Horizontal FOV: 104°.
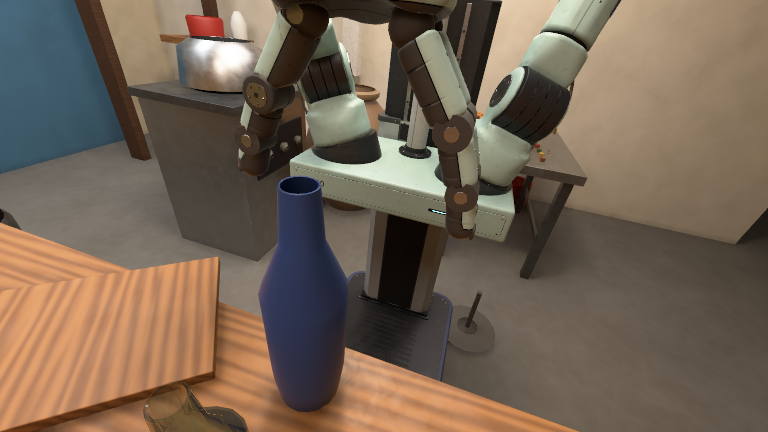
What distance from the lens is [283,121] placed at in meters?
1.685

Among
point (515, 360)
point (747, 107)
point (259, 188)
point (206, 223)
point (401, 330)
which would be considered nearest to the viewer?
point (401, 330)

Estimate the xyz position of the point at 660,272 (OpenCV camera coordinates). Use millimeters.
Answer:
(1915, 391, 2091)

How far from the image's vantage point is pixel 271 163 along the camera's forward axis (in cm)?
164.1

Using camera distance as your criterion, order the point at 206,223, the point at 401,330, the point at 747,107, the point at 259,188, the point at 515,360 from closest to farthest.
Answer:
the point at 401,330, the point at 515,360, the point at 259,188, the point at 206,223, the point at 747,107

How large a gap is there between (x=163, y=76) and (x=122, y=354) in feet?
12.936

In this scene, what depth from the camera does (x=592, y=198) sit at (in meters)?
2.689

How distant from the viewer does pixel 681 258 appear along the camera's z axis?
2.265 metres

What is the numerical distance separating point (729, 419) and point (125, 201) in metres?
3.559

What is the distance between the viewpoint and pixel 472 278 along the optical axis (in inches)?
72.74

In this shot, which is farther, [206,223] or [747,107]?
[747,107]

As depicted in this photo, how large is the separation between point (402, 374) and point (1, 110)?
352.3 centimetres

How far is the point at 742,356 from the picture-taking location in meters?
1.554

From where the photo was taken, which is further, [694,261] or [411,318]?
[694,261]

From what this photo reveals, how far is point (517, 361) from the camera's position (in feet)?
4.594

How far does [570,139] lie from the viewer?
8.256 ft

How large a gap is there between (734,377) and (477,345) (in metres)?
1.243

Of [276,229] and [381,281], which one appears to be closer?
[381,281]

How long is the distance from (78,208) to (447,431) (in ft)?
8.971

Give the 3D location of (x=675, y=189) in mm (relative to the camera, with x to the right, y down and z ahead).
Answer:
(2377, -216, 2462)

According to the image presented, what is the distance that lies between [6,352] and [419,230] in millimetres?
899

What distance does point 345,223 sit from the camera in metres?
2.210

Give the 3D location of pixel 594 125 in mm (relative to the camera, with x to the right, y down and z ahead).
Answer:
(1685, -725, 2417)
